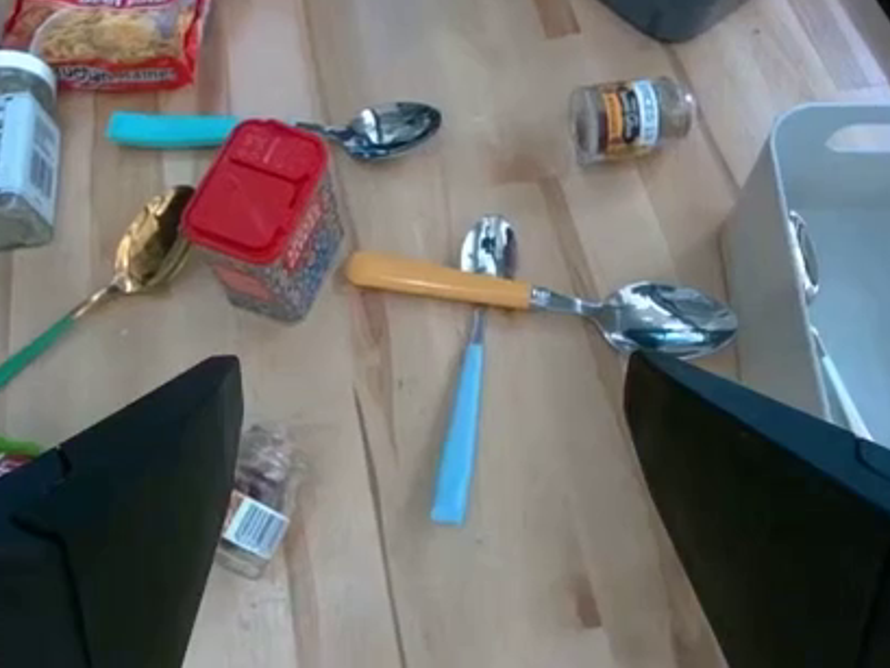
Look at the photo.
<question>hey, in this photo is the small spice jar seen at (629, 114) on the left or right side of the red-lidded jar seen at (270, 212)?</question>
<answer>right</answer>
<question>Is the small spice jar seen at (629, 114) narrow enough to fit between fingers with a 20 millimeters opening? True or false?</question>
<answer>false</answer>
